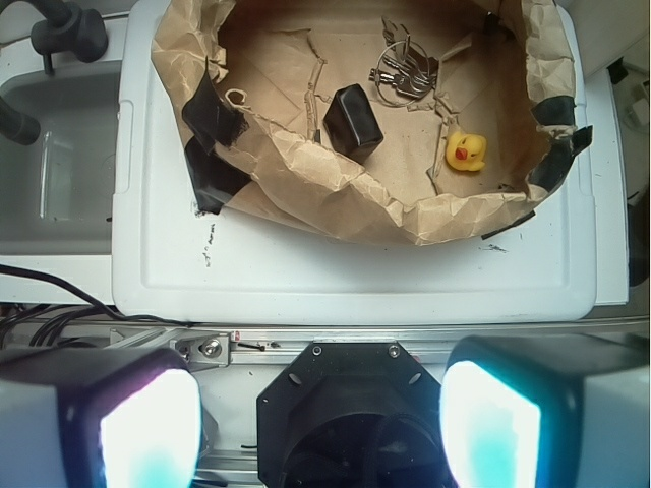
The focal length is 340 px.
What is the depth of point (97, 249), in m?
0.30
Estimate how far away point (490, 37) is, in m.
0.28
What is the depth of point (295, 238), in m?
0.28
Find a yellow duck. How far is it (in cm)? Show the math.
Pixel: (466, 147)
Edges: (447, 150), (484, 153)
Apparent span = √((484 − 447)² + (153 − 150)²) = 37 px
Actual span ≈ 2.9 cm
Distance from the camera = focal length × actual span ÷ apparent span = 340 × 2.9 ÷ 37 = 26.6 cm
